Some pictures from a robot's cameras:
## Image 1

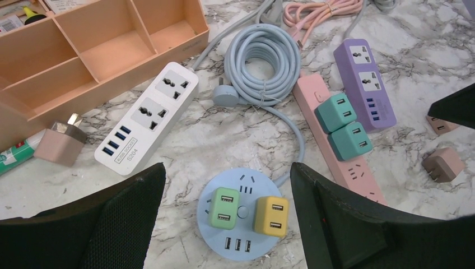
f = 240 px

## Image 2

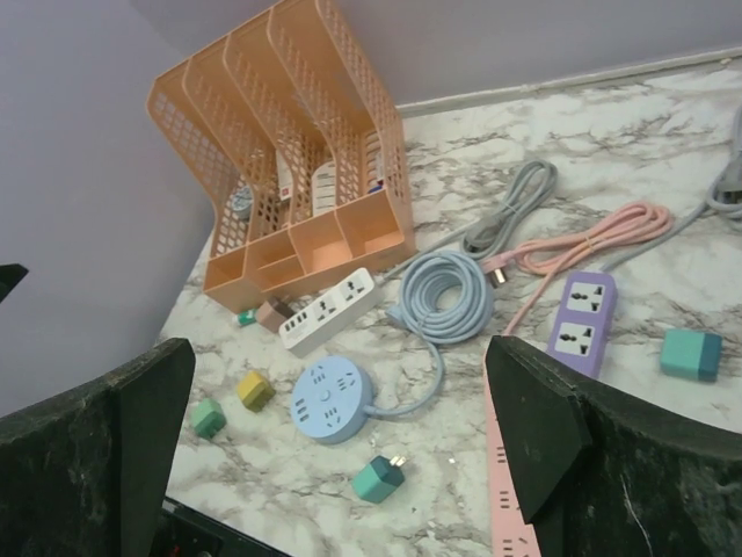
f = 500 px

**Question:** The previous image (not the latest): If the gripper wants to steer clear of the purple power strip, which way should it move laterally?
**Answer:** left

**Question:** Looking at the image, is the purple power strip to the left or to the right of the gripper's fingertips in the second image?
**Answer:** right

